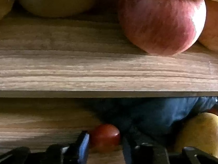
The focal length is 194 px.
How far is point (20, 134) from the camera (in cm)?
15.2
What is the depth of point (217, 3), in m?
0.127
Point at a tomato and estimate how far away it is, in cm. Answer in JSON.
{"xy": [105, 138], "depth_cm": 15.4}
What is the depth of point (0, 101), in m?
0.159
